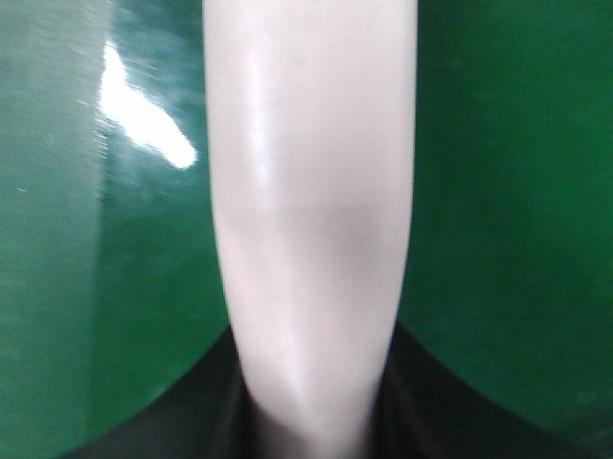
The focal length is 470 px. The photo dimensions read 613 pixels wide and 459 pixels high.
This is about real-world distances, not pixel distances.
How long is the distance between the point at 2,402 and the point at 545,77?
0.35m

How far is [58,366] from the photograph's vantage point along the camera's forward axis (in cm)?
27.2

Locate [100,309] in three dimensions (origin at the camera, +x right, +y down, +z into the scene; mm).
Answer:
(-116, 53, 266)

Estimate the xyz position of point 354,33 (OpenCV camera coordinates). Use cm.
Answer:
(0.8, -3.0, 7.9)

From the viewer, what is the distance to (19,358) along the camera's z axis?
0.890 ft

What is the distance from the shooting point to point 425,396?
0.244ft

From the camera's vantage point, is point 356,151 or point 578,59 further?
point 578,59

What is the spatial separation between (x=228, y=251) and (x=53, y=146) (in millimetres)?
205

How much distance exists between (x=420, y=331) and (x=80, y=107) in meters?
0.22

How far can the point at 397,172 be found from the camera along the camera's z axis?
88mm

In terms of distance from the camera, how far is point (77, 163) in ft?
0.83

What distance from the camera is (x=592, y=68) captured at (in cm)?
24.6

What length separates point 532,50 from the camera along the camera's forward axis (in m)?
0.24

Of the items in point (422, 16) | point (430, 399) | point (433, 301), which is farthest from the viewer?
point (433, 301)

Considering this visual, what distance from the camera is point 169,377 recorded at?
27.2cm

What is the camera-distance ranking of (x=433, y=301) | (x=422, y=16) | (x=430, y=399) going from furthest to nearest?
(x=433, y=301) > (x=422, y=16) > (x=430, y=399)

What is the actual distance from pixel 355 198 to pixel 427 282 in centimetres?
19.3

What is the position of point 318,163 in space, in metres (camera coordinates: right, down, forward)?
(0.002, -0.009, 0.081)

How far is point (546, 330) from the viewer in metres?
0.27

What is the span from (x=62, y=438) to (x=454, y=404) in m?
0.28

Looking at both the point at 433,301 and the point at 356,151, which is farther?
the point at 433,301

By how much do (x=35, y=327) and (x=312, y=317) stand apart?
9.59 inches
